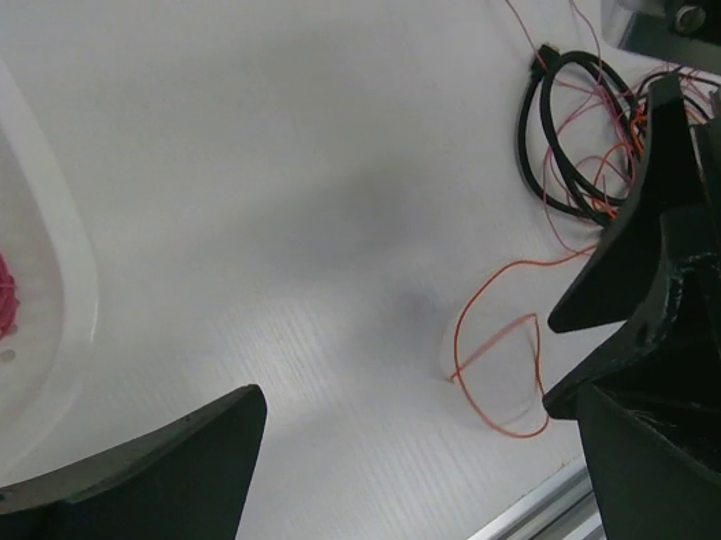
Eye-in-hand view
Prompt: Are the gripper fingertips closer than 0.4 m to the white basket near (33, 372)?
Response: Yes.

